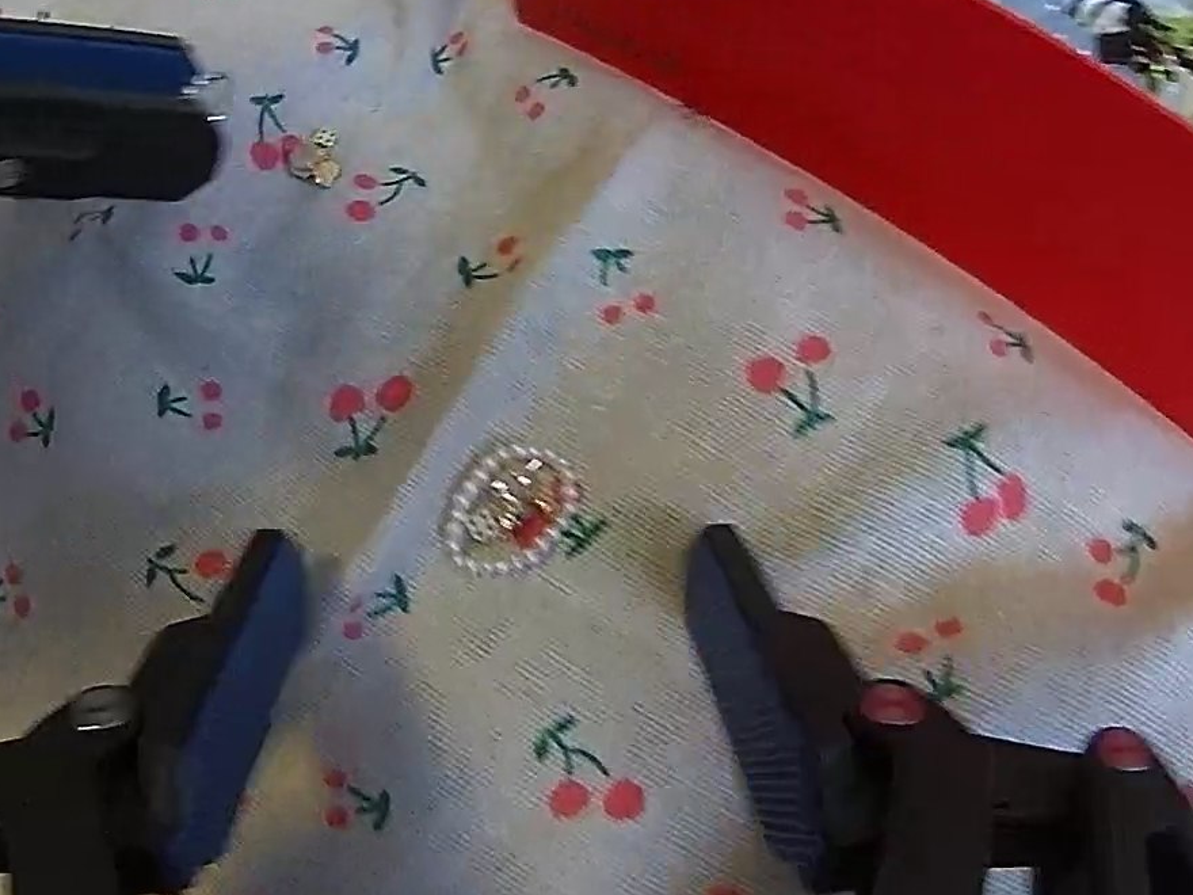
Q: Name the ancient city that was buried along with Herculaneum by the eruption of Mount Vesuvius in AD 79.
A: The city was Pompeii.
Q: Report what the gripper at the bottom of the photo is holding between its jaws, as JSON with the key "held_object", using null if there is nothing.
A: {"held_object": null}
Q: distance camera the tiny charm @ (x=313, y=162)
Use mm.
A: Maybe 163 millimetres.
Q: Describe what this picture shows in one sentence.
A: Open black and blue gripper jaws are poised around a small oval ornament edged with white beads on a cherry-print cloth, with another small gold-coloured ornament and a red object nearby.
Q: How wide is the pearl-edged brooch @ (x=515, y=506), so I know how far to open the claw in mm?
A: Just about 19 millimetres.
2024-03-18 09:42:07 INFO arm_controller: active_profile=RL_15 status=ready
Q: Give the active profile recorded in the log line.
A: RL_15
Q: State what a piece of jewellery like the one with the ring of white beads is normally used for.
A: Decoration or adornment
